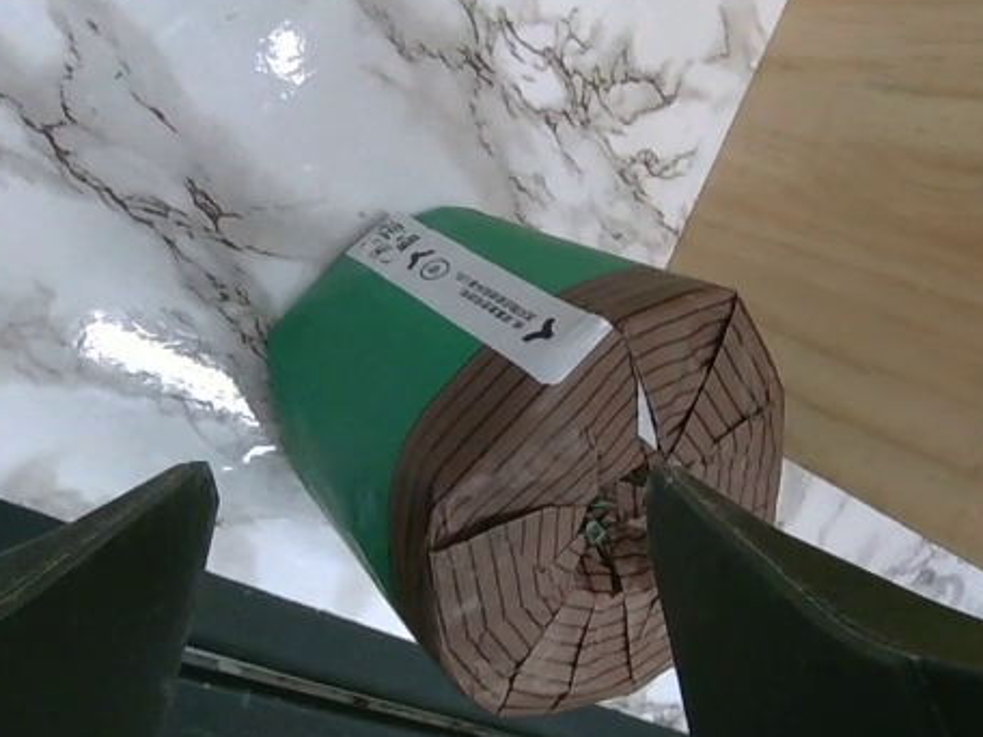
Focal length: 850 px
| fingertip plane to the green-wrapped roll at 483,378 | 3.5 centimeters |
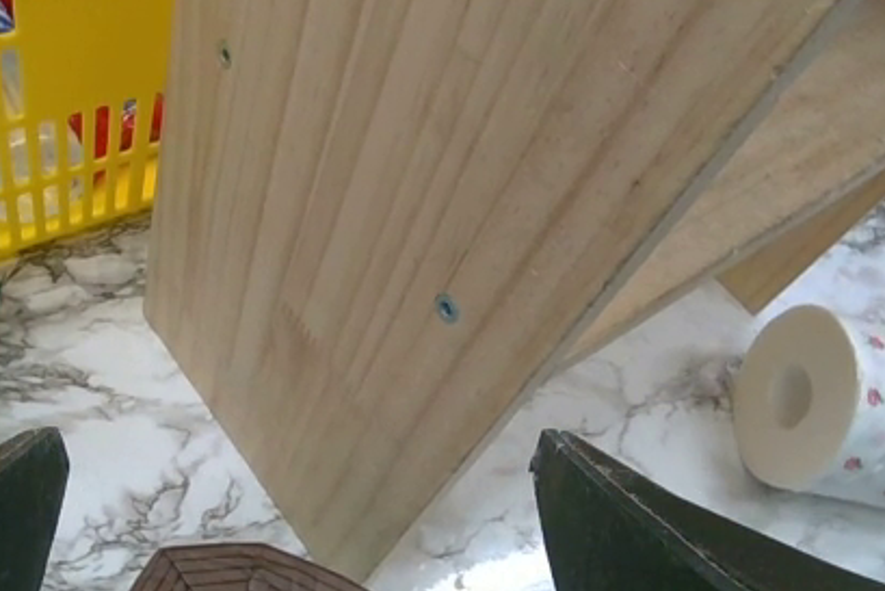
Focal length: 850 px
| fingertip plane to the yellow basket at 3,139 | 24.4 centimeters |
